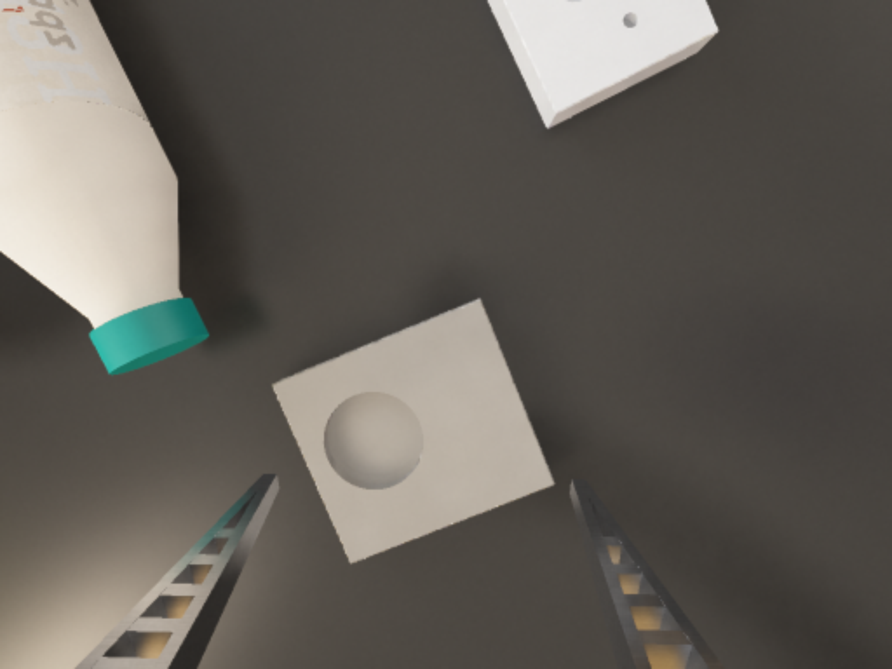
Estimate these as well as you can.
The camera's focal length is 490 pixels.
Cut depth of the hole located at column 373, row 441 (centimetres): 0.5 centimetres
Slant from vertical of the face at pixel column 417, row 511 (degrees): 90 deg
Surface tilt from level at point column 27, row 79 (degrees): 34 deg
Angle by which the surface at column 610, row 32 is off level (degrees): 0 deg
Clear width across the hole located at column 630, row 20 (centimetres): 0.5 centimetres
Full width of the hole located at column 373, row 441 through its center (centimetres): 3.6 centimetres
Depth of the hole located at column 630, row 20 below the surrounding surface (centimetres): 0.4 centimetres
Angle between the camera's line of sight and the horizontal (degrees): 85 deg
